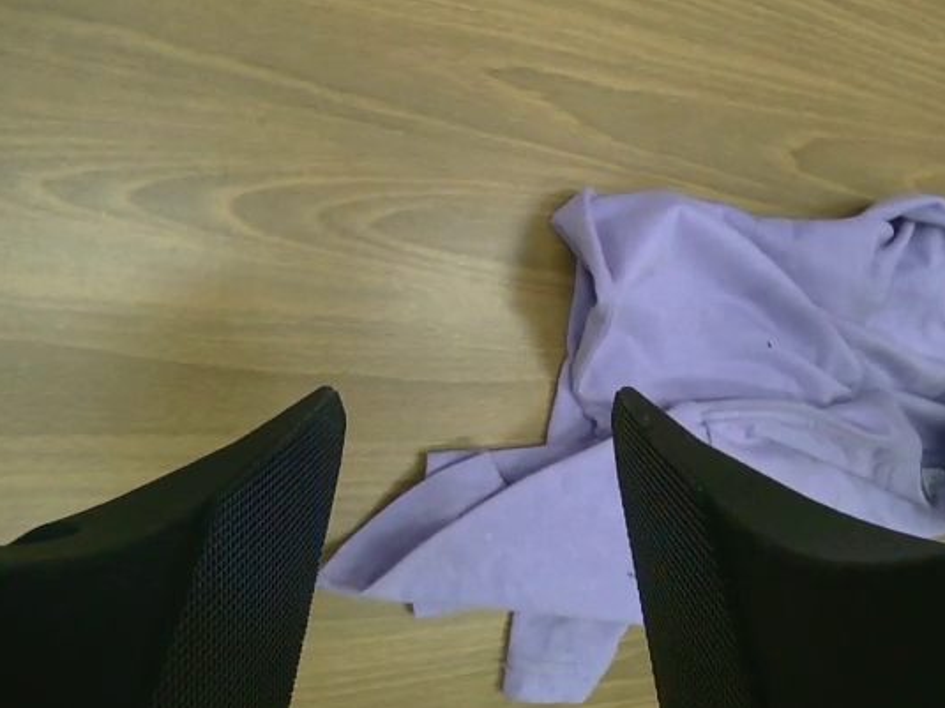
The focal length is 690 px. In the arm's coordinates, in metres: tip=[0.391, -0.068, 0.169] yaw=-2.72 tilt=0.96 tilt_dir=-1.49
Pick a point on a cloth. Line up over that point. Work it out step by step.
Cloth: at (869, 355)
Going straight down, the gripper lands at: (329, 365)
Error right in the image ≈ 0.291 m
Error up in the image ≈ -0.002 m
Image right, in the arm's axes = (cos(yaw), sin(yaw)) = (cos(-2.72), sin(-2.72)) = (-0.912, -0.409)
Image up, in the arm's axes = (-sin(yaw), cos(yaw)) = (0.409, -0.912)
Move = error right * image right + error up * image up = 0.291 * (-0.912, -0.409) + (-0.002) * (0.409, -0.912) = (-0.266, -0.117) m
New position = tip + move = (0.391, -0.068) + (-0.266, -0.117) = (0.125, -0.185) m
Distance to move = sqrt((-0.266)^2 + (-0.117)^2) = 0.291 m
Lined up already (within 0.02 m)? 0.291 >= 0.02, so no
